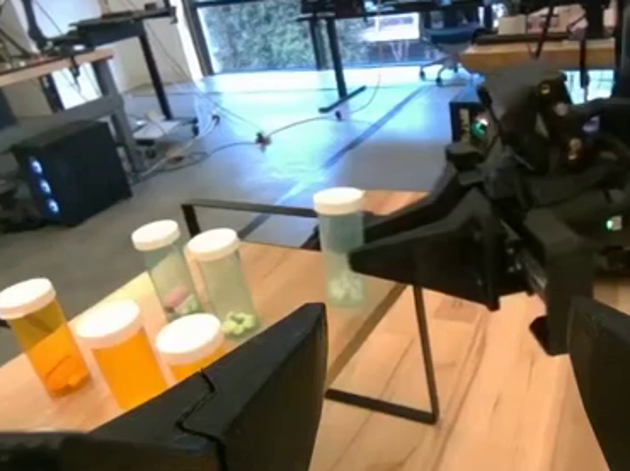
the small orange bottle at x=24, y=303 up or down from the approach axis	down
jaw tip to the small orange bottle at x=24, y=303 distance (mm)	259
